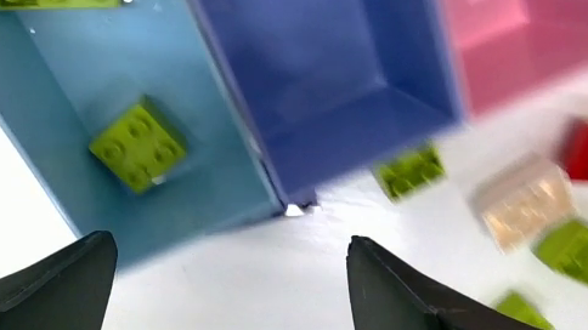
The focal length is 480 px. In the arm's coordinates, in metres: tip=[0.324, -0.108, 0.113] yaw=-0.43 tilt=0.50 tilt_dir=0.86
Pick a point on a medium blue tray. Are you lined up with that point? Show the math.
Medium blue tray: pixel (341, 17)
Going straight down, the gripper lands at: (204, 147)
Offset right in the image ≈ 0.066 m
Offset up in the image ≈ 0.062 m
Image right, in the arm's axes = (cos(yaw), sin(yaw)) = (cos(-0.43), sin(-0.43)) = (0.909, -0.417)
Image up, in the arm's axes = (-sin(yaw), cos(yaw)) = (0.417, 0.909)
Move = offset right * image right + offset up * image up = 0.066 * (0.909, -0.417) + 0.062 * (0.417, 0.909) = (0.086, 0.029) m
New position = tip + move = (0.324, -0.108) + (0.086, 0.029) = (0.410, -0.079) m
Length of the move = sqrt(0.086^2 + 0.029^2) = 0.091 m
Lined up (within 0.02 m)? 0.091 >= 0.02, so no
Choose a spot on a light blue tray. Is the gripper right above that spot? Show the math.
Light blue tray: pixel (3, 78)
Going straight down, the gripper lands at: (204, 147)
Offset right in the image ≈ -0.072 m
Offset up in the image ≈ 0.045 m
Image right, in the arm's axes = (cos(yaw), sin(yaw)) = (cos(-0.43), sin(-0.43)) = (0.909, -0.417)
Image up, in the arm's axes = (-sin(yaw), cos(yaw)) = (0.417, 0.909)
Move = offset right * image right + offset up * image up = -0.072 * (0.909, -0.417) + 0.045 * (0.417, 0.909) = (-0.047, 0.071) m
New position = tip + move = (0.324, -0.108) + (-0.047, 0.071) = (0.277, -0.037) m
Length of the move = sqrt((-0.047)^2 + 0.071^2) = 0.085 m
Lined up (within 0.02 m)? 0.085 >= 0.02, so no
